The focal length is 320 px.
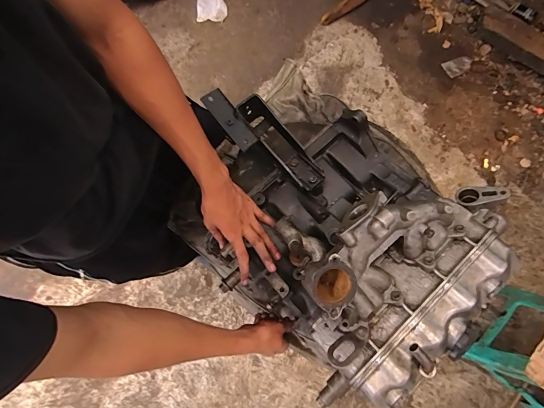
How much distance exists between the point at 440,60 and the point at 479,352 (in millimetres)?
1179

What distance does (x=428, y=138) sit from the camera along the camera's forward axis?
4.347ft

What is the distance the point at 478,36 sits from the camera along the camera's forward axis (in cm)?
132.5

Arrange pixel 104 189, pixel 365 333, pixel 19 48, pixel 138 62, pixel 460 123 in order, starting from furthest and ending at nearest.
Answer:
pixel 460 123 → pixel 365 333 → pixel 104 189 → pixel 138 62 → pixel 19 48

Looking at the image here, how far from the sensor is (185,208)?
28.32 inches

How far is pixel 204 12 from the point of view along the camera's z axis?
1437 millimetres

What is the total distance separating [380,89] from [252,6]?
69.8cm

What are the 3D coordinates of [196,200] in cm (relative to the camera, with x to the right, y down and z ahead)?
(-16.2, -0.9, 71.4)

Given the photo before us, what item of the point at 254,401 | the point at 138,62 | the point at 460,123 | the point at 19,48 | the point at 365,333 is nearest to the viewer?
the point at 19,48

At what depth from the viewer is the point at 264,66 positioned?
1.400 meters

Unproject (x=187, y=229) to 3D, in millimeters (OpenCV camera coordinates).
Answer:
(-184, 54, 734)

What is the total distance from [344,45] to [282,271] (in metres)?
1.210

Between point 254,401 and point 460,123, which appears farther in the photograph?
point 460,123

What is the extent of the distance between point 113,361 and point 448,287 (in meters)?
0.444

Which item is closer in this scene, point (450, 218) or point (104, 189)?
point (104, 189)

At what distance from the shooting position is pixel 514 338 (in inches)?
47.34

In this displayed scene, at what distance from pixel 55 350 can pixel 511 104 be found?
1.652m

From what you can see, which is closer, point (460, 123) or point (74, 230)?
point (74, 230)

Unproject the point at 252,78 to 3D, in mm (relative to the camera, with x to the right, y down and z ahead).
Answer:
(-84, -542, 1380)

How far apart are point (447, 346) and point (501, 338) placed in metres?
1.015

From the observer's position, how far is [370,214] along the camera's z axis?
434 millimetres

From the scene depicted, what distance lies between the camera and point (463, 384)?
117.0cm

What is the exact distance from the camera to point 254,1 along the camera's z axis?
144.6 centimetres
